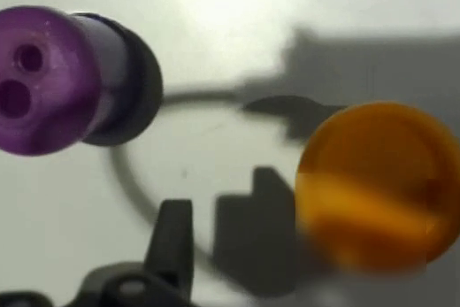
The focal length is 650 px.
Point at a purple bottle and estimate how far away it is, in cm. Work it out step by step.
Position in the image: (30, 81)
Edge pixels: (58, 11), (58, 150)
Apparent size = 150 - 11 = 139 px
True size ≈ 4.2 cm
Depth = focal length * true size / apparent size = 650 * 4.2 / 139 = 19.6 cm
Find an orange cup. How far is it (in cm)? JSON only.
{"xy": [385, 164], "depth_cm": 18.9}
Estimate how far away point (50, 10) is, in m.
0.194
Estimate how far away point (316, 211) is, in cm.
19.2
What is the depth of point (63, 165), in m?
0.257
